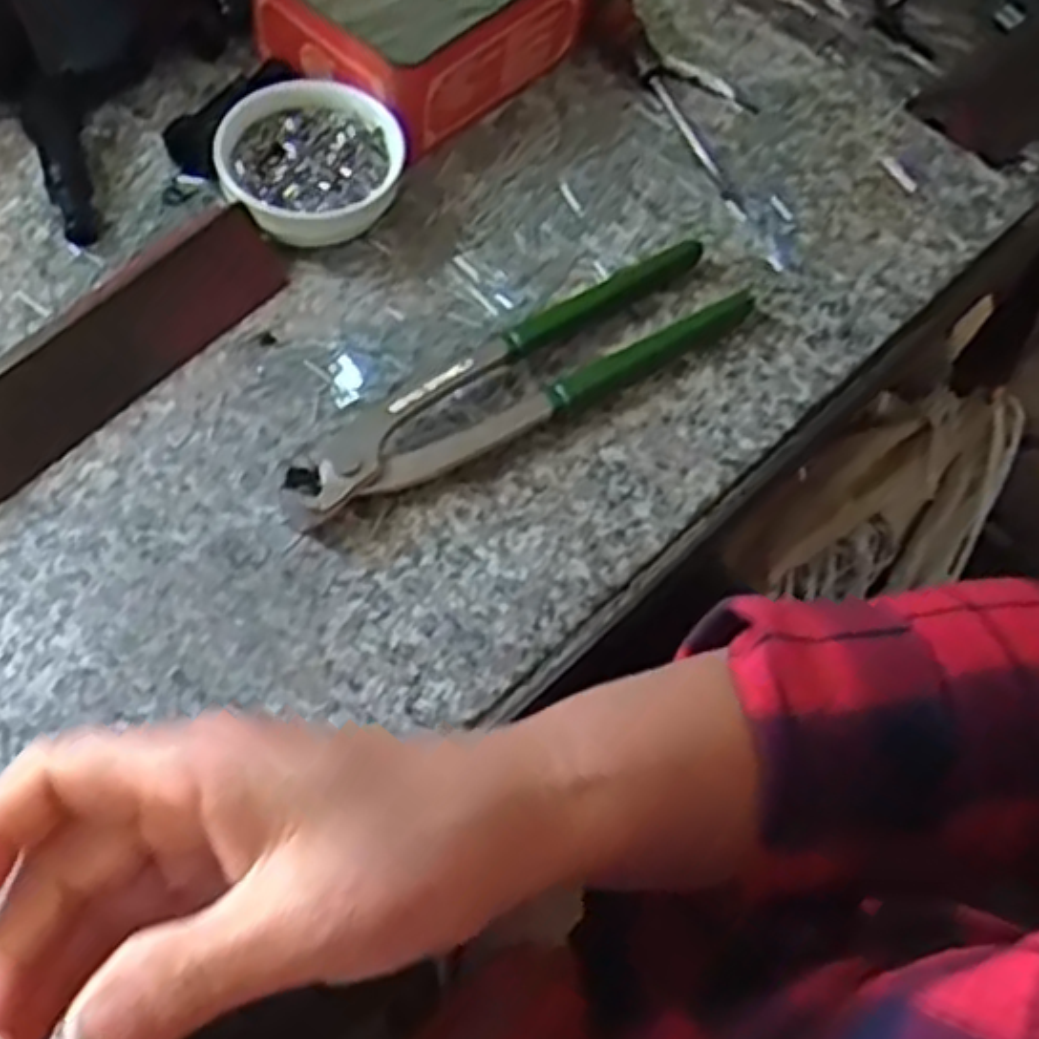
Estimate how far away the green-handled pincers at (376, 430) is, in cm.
41.5
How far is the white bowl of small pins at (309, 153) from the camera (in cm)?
44.9
